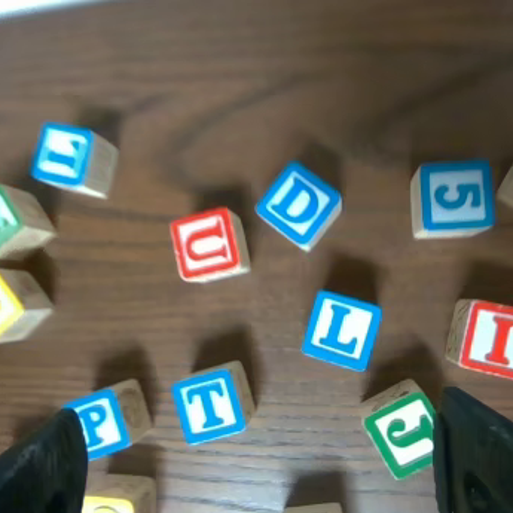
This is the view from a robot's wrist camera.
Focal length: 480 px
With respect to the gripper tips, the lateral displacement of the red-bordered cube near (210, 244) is 2 cm left.
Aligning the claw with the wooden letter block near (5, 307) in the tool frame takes 13 cm left and 5 cm down.
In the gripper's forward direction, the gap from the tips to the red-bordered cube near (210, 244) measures 14 cm.
